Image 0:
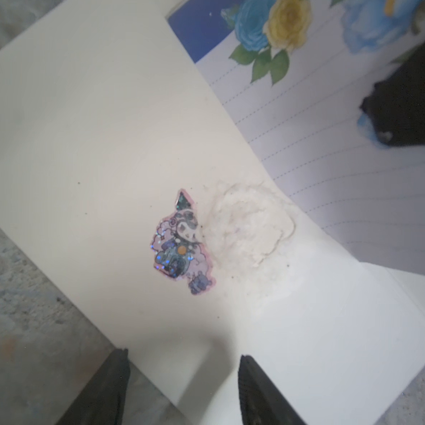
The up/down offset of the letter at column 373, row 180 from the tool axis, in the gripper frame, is 6.3 cm up.
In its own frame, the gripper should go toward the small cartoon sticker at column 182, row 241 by 0.1 cm to the right and 3.3 cm up.
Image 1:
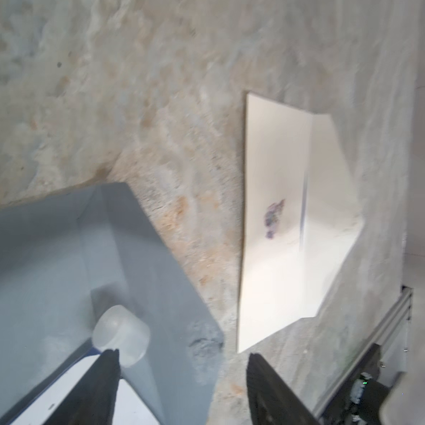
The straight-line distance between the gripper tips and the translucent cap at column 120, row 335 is 7.7 cm.
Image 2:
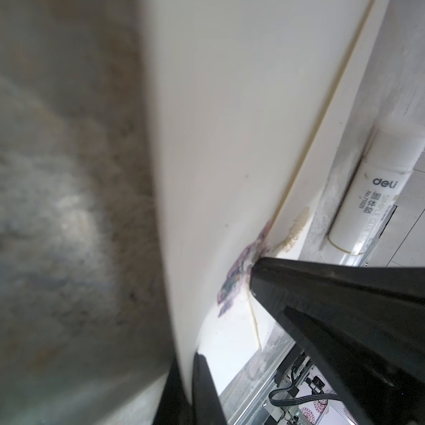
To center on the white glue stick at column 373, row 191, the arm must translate right.
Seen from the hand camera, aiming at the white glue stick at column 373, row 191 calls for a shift up.
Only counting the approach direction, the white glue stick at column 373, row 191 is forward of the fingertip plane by 8.4 cm.
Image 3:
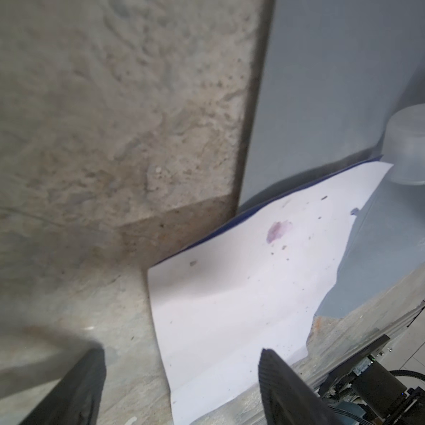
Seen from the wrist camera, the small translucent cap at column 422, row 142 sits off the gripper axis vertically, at 7.1 cm up.
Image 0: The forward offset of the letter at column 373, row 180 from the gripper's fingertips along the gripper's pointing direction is 1.7 cm.
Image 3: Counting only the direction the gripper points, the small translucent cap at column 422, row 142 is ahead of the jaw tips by 3.8 cm.
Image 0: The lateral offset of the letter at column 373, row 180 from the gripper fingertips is 6.6 cm to the right.
